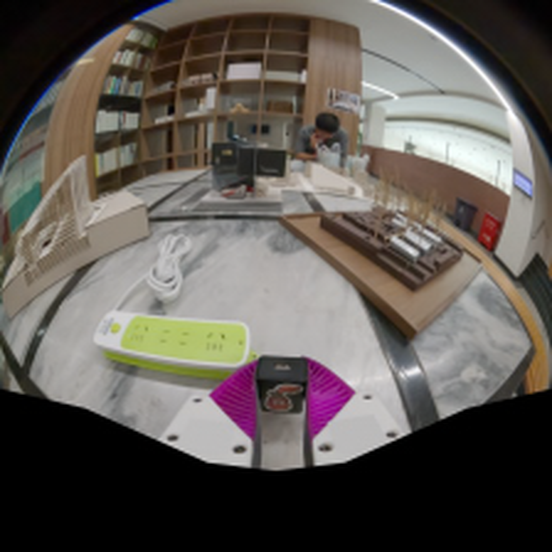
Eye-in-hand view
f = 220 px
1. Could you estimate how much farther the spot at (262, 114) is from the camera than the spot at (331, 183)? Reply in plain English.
Along the depth axis, the spot at (262, 114) lies beyond the spot at (331, 183) by 1130 millimetres.
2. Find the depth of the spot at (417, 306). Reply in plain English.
The spot at (417, 306) lies at roughly 305 millimetres from the camera.
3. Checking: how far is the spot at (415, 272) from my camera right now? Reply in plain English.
The camera is separated from the spot at (415, 272) by 352 millimetres.
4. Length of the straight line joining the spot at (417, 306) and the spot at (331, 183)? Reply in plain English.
Going straight from the spot at (417, 306) to the spot at (331, 183) covers 876 millimetres.
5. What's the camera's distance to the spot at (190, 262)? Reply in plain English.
Measured from the camera, the spot at (190, 262) is 384 millimetres away.
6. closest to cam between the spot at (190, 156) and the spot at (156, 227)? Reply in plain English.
Comparing how far the spot at (190, 156) and the spot at (156, 227) are from the camera, the nearer is the spot at (156, 227).
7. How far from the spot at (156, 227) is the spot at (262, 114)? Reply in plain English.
In the real scene, the spot at (262, 114) and the spot at (156, 227) are separated by 2494 millimetres, point to point.
